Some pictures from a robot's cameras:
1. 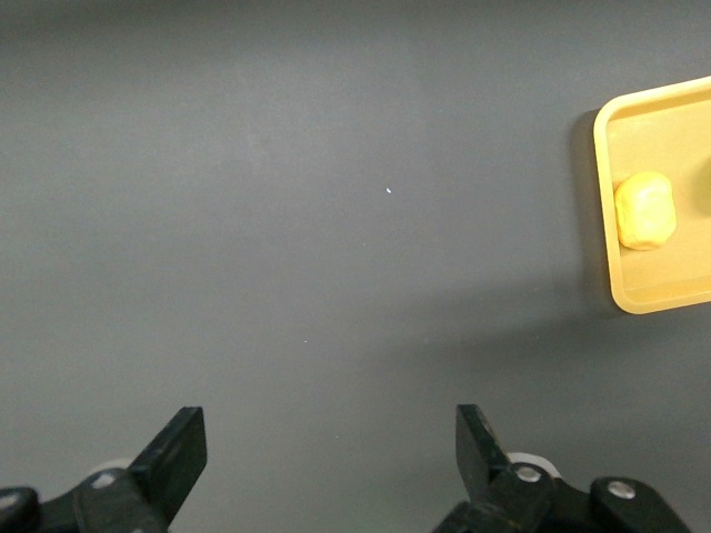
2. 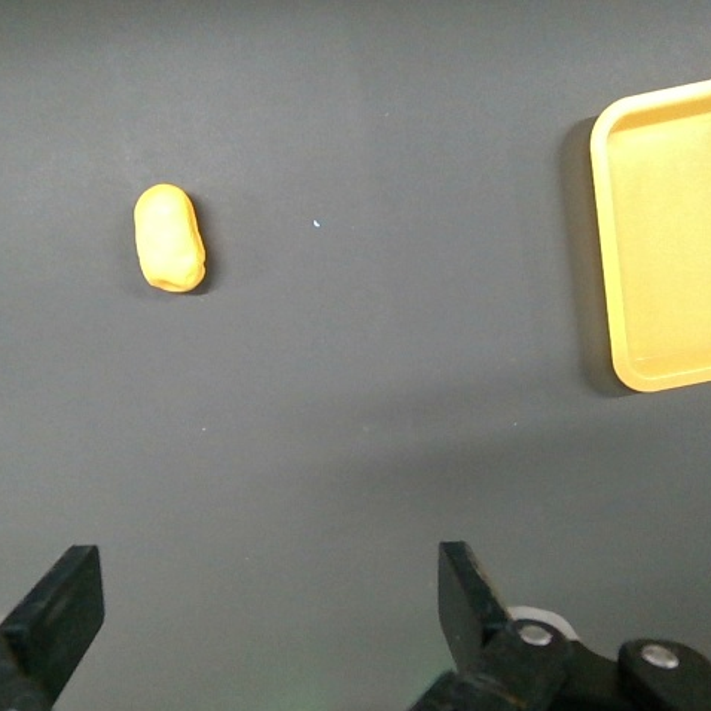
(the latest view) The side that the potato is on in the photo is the left.
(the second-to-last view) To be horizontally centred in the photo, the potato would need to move left.
